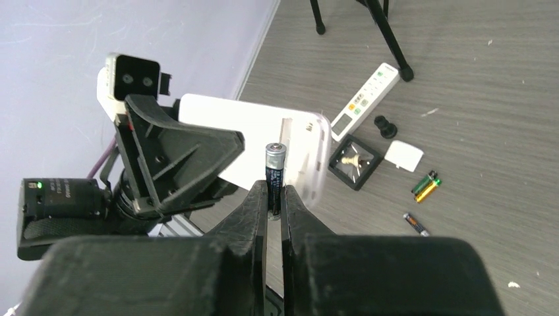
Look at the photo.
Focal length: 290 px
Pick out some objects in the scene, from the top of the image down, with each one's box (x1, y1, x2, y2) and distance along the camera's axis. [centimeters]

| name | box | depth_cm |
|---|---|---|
| black tripod | [310, 0, 414, 82] | 38.6 |
| white remote control | [331, 63, 400, 142] | 46.2 |
| black chess pawn | [374, 116, 397, 139] | 44.2 |
| black square box | [328, 134, 383, 191] | 46.2 |
| white plastic cover | [384, 140, 424, 172] | 42.7 |
| green battery | [411, 171, 438, 196] | 39.7 |
| gold battery | [415, 178, 441, 203] | 39.2 |

